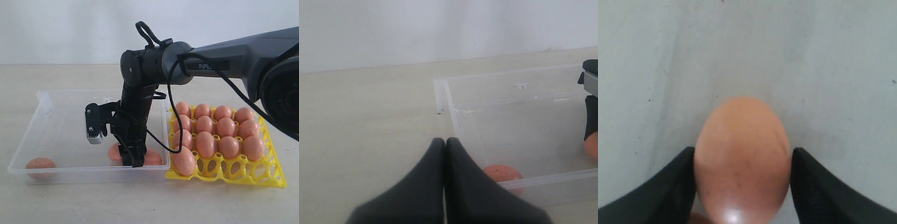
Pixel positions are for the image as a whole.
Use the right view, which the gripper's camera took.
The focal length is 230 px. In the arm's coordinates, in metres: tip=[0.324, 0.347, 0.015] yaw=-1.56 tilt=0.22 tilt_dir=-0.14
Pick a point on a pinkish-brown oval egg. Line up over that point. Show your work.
Pinkish-brown oval egg: at (742, 154)
Spot straight below the gripper: (745, 163)
Gap right in the image ≈ -0.003 m
Gap up in the image ≈ 0.014 m
Image right, in the arm's axes = (cos(yaw), sin(yaw)) = (cos(-1.56), sin(-1.56)) = (0.011, -1.000)
Image up, in the arm's axes = (-sin(yaw), cos(yaw)) = (1.000, 0.011)
Move = gap right × image right + gap up × image up = -0.003 × (0.011, -1.000) + 0.014 × (1.000, 0.011) = (0.014, 0.003) m
Goal = tip + move = (0.324, 0.347) + (0.014, 0.003) = (0.338, 0.350) m
Distance to move = √(0.014² + 0.003²) = 0.014 m
Lined up already (within 0.02 m)? 0.014 < 0.02, so yes
